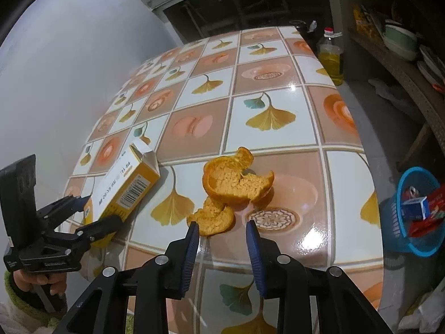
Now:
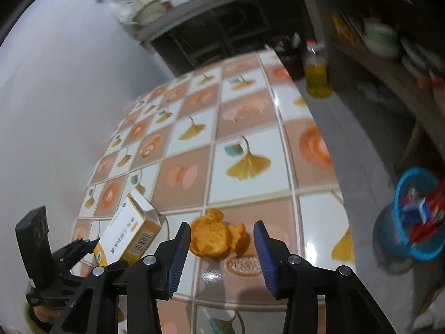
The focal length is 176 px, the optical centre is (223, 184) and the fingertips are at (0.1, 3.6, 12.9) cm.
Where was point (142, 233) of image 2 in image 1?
[136, 179]
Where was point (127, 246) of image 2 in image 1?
[115, 193]
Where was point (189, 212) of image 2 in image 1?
[201, 161]
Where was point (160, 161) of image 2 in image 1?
[169, 113]
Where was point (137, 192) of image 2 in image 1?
[141, 141]
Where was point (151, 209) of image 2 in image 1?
[149, 152]
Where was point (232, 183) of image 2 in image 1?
[253, 133]
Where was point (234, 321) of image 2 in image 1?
[250, 289]
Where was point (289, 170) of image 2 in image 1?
[315, 126]
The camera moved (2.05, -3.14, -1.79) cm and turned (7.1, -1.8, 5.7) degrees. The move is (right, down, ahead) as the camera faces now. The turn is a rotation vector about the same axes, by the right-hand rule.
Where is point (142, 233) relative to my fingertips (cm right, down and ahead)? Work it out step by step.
Match in image 1: (136, 179)
Lens distortion: too large to triangulate
Estimated depth ~ 18.2 cm
Right of the camera ~ -9.3 cm
Down from the camera ~ 5.6 cm
From the fingertips = (right, down, depth) - fingertips = (-9.3, 5.6, 18.2) - (0.1, 3.6, 12.9) = (-9.4, 2.0, 5.3) cm
Between the fingers? no
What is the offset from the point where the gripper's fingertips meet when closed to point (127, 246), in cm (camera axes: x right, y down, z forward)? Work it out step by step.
Match in image 1: (115, 193)
Lens distortion: too large to triangulate
Estimated depth ~ 17.1 cm
Right of the camera ~ -11.1 cm
Down from the camera ~ 7.1 cm
From the fingertips = (right, down, depth) - fingertips = (-11.1, 7.1, 17.1) - (0.1, 3.6, 12.9) = (-11.2, 3.5, 4.2) cm
Between the fingers? no
